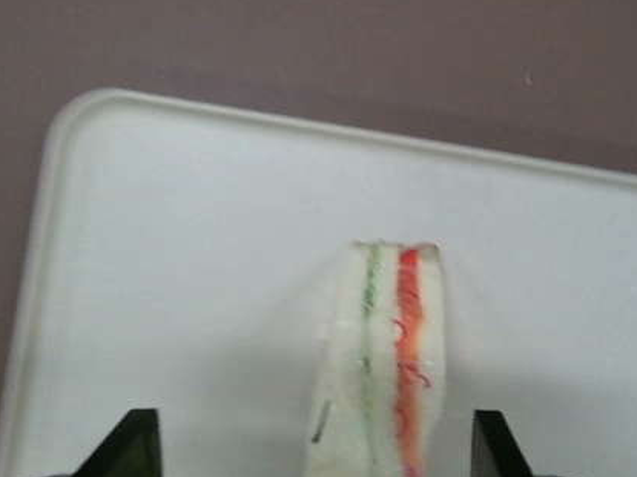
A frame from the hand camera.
Prompt: Is distance camera to the spot at pixel (x=31, y=378) smaller than 0.1 m? Reply YES or NO.
Response: NO

Prompt: Find the distance between the spot at pixel (x=582, y=186) and the camera. (Unit: meters)
Response: 0.316

Prompt: Depth of the spot at pixel (x=323, y=88) from the viewer, in meters?
Response: 0.321

